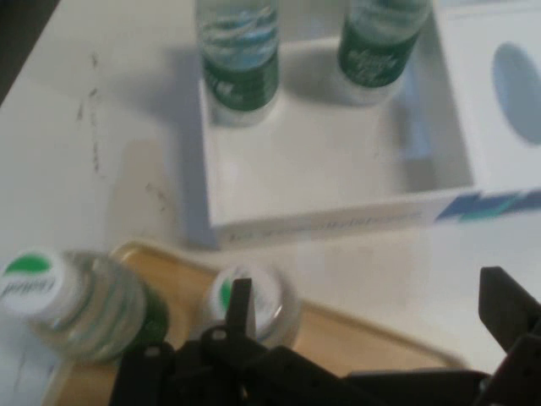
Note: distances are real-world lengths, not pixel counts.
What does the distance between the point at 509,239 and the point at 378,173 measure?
0.401ft

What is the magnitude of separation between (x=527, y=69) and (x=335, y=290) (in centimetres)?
23.3

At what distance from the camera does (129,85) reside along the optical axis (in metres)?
0.49

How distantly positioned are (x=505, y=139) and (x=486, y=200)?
1.87 inches

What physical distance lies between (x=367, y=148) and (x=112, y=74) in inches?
9.85

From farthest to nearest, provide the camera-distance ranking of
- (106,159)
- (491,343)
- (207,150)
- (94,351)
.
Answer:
(106,159) → (491,343) → (207,150) → (94,351)

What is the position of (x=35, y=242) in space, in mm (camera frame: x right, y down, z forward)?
(-200, 34, 439)

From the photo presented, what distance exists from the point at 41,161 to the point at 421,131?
1.125 feet

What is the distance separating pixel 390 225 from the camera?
42.7 cm

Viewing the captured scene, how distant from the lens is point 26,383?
15.85 inches

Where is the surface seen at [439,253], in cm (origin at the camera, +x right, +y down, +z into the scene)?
(14.2, 4.3, 43.3)

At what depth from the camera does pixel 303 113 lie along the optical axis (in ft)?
1.55

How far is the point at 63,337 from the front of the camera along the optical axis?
0.890ft

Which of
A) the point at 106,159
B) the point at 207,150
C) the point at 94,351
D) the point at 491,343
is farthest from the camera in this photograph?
the point at 106,159

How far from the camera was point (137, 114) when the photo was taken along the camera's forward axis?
477 millimetres

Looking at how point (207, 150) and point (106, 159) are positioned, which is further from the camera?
point (106, 159)

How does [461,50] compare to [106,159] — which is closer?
[461,50]

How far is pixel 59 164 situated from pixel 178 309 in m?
0.17

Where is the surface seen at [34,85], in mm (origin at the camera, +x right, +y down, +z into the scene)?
(-223, -111, 487)

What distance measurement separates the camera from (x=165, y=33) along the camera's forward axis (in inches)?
19.89

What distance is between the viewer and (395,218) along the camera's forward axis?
409mm

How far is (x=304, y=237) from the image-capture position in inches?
16.71

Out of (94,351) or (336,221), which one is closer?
(94,351)
